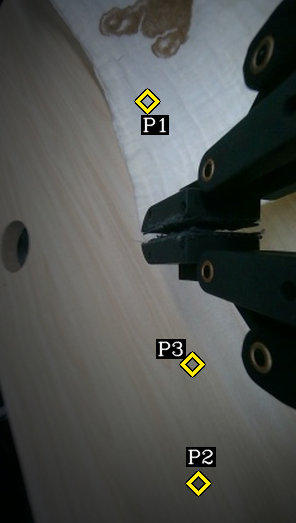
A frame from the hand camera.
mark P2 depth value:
14.9 cm
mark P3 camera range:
15.4 cm
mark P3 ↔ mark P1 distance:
16.7 cm
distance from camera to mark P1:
17.4 cm
